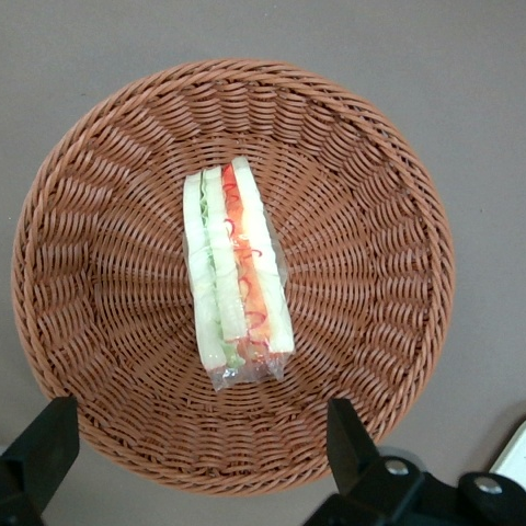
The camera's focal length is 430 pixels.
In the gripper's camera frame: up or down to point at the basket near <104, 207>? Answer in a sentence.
Go up to aim at the basket near <104, 207>.

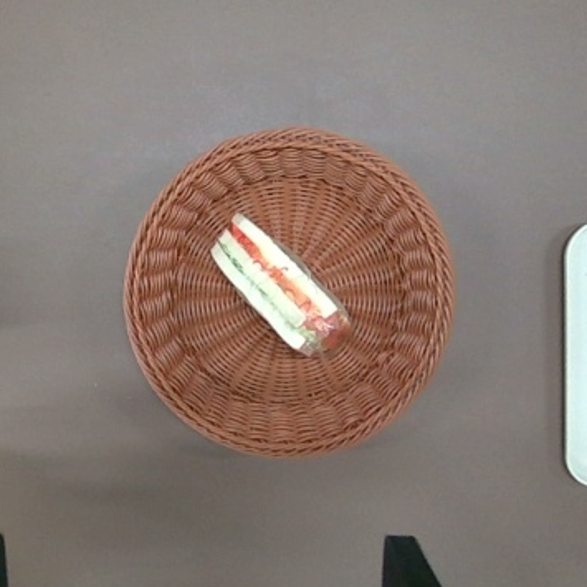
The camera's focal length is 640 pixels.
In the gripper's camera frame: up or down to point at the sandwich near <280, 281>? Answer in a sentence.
Go up to aim at the sandwich near <280, 281>.

